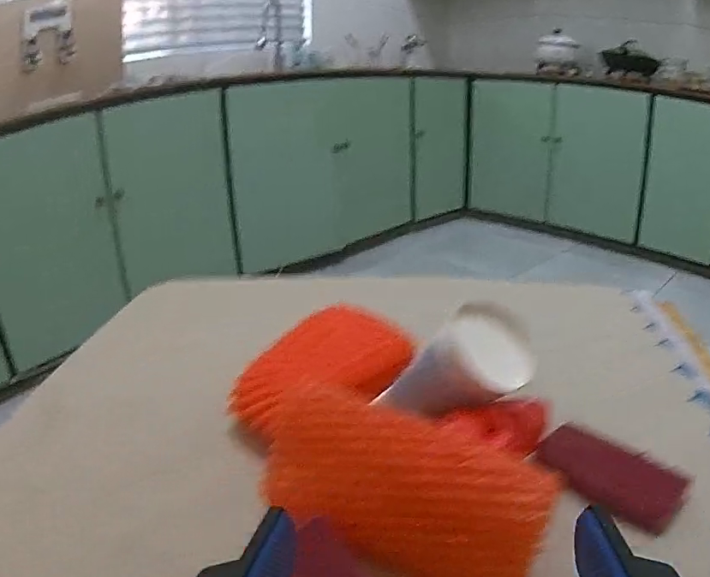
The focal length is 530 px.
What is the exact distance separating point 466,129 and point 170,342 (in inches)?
92.26

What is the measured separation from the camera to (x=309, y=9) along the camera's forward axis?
90.46 inches

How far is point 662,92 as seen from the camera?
1.758 m

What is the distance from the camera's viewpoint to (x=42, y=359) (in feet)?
4.525

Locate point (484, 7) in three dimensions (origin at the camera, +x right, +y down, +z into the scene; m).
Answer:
(0.683, -1.700, 2.735)

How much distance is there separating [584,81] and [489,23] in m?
1.021

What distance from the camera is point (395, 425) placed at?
208mm

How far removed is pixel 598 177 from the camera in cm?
208.1

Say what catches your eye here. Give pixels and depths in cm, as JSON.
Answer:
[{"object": "tipped paper cup", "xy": [468, 367], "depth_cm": 23.6}, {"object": "beige table", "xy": [92, 520], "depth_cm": 23.8}]

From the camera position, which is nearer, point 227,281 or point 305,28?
point 227,281

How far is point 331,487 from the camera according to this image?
8.28 inches

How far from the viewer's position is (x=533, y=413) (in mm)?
249

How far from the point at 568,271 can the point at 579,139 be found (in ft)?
2.133

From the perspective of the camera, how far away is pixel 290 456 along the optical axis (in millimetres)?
228

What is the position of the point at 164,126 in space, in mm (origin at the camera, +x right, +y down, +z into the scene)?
(-594, -513, 1501)

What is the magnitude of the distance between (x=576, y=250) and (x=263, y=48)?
5.260 feet

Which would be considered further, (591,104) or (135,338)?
(591,104)

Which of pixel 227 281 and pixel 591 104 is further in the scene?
pixel 591 104
